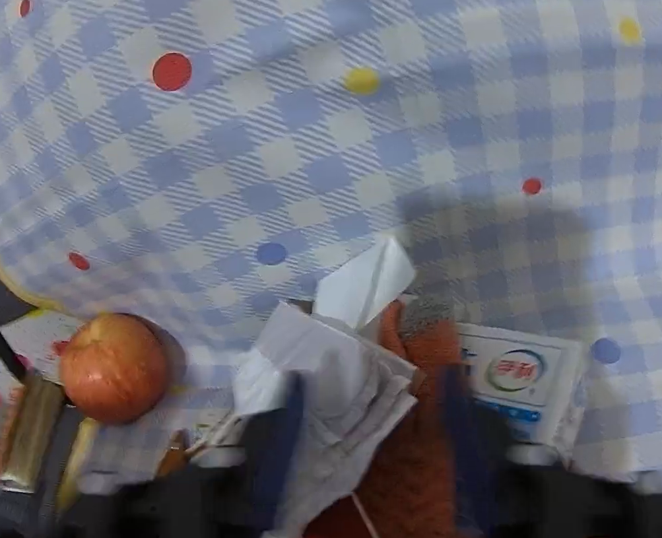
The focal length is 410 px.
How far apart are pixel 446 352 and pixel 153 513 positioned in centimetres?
10.7

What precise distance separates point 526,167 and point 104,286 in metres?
0.238

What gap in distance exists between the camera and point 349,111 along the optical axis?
0.150 metres

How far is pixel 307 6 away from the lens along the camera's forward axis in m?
0.123

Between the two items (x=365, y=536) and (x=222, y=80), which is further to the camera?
(x=222, y=80)

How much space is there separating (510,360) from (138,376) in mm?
222

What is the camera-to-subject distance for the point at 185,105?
0.143m

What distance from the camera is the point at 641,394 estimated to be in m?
0.134

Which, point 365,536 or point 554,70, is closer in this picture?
point 365,536

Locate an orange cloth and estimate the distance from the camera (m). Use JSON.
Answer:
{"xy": [425, 471], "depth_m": 0.106}

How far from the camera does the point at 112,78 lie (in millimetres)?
134

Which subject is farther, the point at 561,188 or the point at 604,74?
the point at 561,188

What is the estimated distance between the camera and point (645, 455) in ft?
0.379

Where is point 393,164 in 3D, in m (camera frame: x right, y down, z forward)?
(0.026, -0.044, 0.166)

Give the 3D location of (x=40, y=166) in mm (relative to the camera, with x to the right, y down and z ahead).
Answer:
(-146, -51, 160)

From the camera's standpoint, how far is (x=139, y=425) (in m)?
0.240

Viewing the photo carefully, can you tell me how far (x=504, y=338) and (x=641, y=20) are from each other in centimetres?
14.4

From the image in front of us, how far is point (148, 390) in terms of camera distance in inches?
9.56
